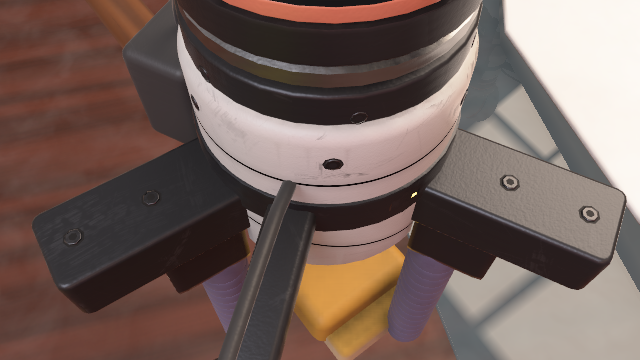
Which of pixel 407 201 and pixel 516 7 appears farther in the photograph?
pixel 516 7

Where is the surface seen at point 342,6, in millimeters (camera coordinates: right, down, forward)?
(4, -27, 87)

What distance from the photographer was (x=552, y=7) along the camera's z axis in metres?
0.58

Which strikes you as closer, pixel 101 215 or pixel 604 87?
pixel 101 215

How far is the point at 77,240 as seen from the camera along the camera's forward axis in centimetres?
12.9

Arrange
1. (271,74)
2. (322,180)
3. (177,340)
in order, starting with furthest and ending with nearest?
(177,340), (322,180), (271,74)

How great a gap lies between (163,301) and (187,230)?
317 mm

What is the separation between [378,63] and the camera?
9.5cm

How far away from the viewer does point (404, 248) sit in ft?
1.48

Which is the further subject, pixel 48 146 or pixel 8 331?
pixel 48 146

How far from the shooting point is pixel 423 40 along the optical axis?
92mm

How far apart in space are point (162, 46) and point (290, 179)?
0.188ft

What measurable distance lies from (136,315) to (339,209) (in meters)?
0.34

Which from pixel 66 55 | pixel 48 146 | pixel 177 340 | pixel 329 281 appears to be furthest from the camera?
pixel 66 55

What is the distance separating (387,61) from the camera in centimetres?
9.5

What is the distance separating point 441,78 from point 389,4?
2.7 centimetres

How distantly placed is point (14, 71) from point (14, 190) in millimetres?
146

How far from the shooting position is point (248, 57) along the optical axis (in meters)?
0.10

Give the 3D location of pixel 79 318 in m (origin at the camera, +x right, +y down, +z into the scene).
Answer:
(-0.183, 0.105, 0.420)

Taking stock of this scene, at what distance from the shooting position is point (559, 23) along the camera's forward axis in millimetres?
563

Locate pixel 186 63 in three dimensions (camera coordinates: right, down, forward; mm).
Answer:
(-28, -25, 117)

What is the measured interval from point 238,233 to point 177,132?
37 millimetres

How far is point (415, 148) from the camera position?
11.7 centimetres
